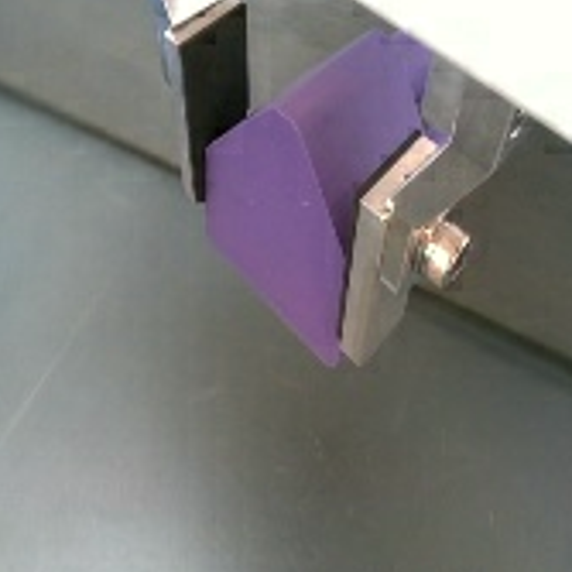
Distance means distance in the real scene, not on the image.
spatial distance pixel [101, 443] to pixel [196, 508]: 5 cm
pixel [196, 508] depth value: 22 cm
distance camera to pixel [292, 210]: 13 cm
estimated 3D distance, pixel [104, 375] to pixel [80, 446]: 3 cm
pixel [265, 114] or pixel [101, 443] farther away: pixel [101, 443]
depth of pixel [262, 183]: 14 cm
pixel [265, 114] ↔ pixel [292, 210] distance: 2 cm
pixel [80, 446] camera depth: 23 cm
